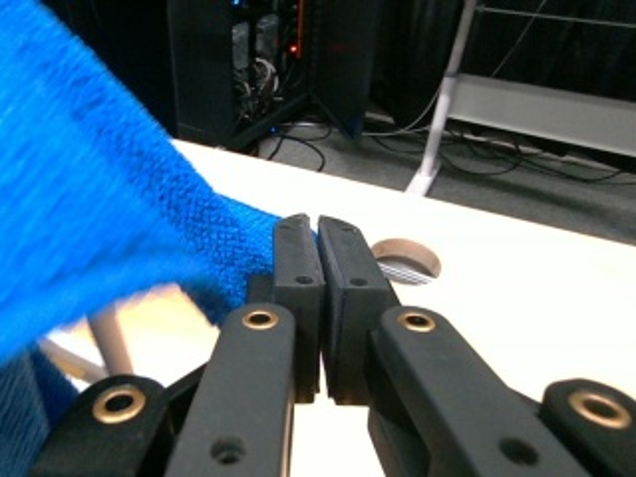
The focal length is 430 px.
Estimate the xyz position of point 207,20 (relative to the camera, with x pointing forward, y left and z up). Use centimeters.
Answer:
(132.0, 34.6, 68.2)

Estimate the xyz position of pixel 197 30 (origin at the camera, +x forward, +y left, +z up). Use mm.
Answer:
(1340, 384, 662)

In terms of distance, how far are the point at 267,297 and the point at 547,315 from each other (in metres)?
0.241

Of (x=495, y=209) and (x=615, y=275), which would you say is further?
(x=495, y=209)

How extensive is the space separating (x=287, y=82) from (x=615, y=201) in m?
1.297

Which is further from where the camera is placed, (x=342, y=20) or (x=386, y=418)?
(x=342, y=20)

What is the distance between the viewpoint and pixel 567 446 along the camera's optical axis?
56mm

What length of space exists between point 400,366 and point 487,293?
23.9cm

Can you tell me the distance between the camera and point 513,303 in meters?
0.279

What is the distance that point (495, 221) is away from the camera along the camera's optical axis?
13.58 inches

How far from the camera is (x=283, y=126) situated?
1911 millimetres

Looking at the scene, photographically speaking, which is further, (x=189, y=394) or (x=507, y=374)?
(x=507, y=374)

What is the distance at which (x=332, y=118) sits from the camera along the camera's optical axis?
1715mm

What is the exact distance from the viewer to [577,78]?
1.594 m

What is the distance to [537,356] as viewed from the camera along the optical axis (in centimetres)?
24.8

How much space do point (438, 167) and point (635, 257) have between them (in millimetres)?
1391

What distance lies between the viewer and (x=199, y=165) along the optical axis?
1.270 feet

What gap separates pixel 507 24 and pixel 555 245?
4.903ft

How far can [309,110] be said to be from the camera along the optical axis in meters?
2.020

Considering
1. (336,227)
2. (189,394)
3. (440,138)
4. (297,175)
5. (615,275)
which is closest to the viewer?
(189,394)

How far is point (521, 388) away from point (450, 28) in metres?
1.687

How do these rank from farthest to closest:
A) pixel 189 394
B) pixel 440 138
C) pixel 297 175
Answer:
pixel 440 138, pixel 297 175, pixel 189 394

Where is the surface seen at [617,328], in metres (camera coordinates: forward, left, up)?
(0.269, -0.174, -0.053)
